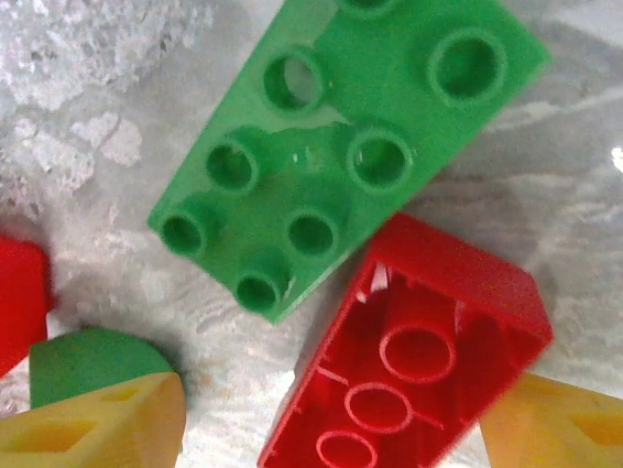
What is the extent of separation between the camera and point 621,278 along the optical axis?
0.081 m

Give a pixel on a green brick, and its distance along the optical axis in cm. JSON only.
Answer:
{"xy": [348, 130], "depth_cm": 6.0}

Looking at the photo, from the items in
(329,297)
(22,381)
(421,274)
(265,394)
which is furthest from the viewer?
(22,381)

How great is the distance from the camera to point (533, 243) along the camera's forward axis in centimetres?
8.2

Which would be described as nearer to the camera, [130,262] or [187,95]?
[187,95]

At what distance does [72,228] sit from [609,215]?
12.1cm

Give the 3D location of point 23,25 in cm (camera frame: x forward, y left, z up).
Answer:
(8.9, 5.9, 4.3)

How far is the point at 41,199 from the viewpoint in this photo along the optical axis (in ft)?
0.360

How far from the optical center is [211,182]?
0.219ft

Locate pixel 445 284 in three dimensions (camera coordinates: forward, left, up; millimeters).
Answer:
(67, -21, -8)

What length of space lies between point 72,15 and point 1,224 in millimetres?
62

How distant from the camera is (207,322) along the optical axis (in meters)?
0.114

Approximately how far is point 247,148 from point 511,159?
0.048m

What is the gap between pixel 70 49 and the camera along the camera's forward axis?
0.089 metres

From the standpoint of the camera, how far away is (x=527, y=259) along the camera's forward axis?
3.31 inches

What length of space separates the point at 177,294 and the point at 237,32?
6.6 cm

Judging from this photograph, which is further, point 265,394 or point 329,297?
point 265,394

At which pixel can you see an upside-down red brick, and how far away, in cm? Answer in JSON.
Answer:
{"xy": [408, 372], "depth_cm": 7.5}

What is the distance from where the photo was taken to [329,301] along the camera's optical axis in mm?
101
